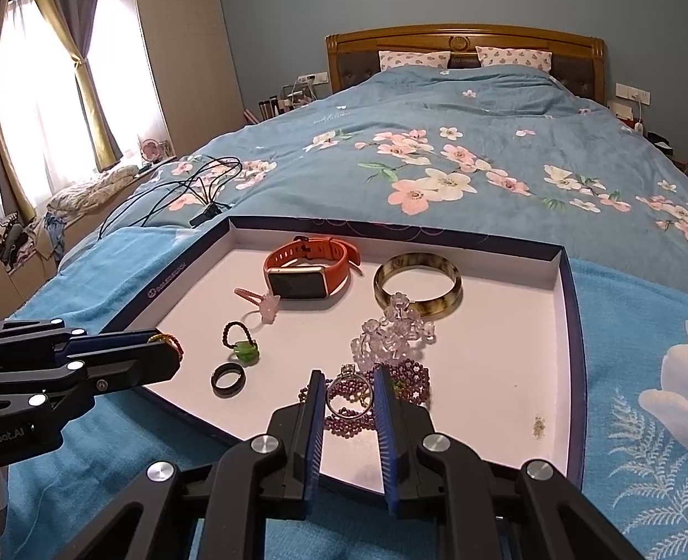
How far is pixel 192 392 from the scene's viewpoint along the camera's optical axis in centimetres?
19.1

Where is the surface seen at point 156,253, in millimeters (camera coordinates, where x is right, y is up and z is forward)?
(-220, 33, 356)

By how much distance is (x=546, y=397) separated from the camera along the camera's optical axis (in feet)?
0.50

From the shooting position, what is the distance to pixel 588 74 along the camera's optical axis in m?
1.30

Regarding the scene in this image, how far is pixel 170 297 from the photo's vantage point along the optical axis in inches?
10.39

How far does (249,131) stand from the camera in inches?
47.05

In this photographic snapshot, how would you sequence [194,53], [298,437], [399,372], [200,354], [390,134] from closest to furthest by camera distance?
[298,437] → [399,372] → [200,354] → [390,134] → [194,53]

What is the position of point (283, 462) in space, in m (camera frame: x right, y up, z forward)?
(-0.015, -0.045, 0.075)

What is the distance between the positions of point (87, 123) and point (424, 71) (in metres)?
2.27

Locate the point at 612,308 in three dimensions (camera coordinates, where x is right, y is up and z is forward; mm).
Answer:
(187, -17, 182)

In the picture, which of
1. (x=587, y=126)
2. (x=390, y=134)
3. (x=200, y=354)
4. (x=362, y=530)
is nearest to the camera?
(x=362, y=530)

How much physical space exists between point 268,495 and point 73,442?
20.9 centimetres

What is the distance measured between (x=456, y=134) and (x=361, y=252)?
66.2 centimetres

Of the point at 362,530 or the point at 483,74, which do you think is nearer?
the point at 362,530

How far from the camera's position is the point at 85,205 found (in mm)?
1621

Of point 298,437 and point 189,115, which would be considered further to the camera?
point 189,115

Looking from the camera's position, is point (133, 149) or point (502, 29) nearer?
point (502, 29)

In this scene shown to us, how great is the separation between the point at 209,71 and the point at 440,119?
2238mm

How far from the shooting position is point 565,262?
0.19 meters

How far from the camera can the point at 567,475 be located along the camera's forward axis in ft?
0.33

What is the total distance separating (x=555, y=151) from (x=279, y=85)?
2.30 m

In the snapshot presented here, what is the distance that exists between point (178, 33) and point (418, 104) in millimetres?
2070

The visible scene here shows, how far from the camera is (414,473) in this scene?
0.233ft
